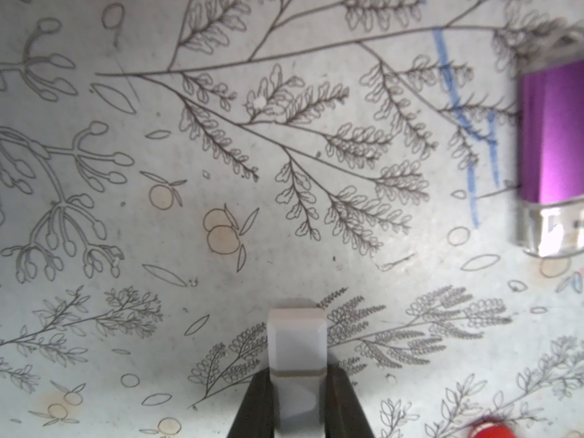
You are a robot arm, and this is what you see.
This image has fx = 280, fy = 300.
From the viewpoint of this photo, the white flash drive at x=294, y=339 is 8 centimeters away.
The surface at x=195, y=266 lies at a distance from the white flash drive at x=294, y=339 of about 4 centimeters.
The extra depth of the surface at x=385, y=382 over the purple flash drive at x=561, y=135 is 3 centimeters.
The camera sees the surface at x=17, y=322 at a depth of 9 centimeters.
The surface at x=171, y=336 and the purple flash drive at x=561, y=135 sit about 12 centimeters from each other.
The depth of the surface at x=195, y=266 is 8 centimeters.
